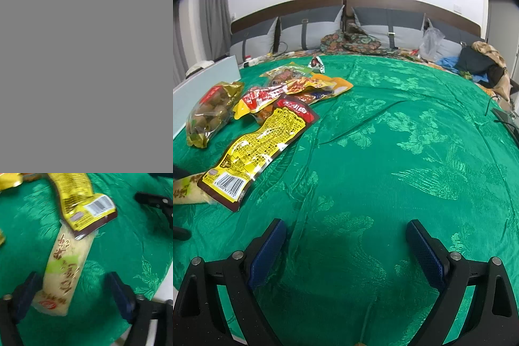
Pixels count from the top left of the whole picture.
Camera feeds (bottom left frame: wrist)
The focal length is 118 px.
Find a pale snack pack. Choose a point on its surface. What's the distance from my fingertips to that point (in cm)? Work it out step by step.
Where the fingertips would meet: pixel (72, 273), depth ≈ 13.1 cm
Pale snack pack: pixel (66, 270), depth ≈ 11.0 cm
Ahead = object depth − fingertip depth = 11.0 − 13.1 = -2.1 cm
Right of the fingertips ≈ -0.6 cm
Down from the fingertips ≈ -0.9 cm
Total distance = √(ahead² + right² + down²) = √((-2.1)² + (-0.6)² + (-0.9)²) = 2.4 cm
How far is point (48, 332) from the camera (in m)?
0.103
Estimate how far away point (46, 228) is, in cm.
13.3
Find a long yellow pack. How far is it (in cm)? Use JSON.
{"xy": [73, 187], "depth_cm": 12.7}
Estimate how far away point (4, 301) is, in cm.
6.6
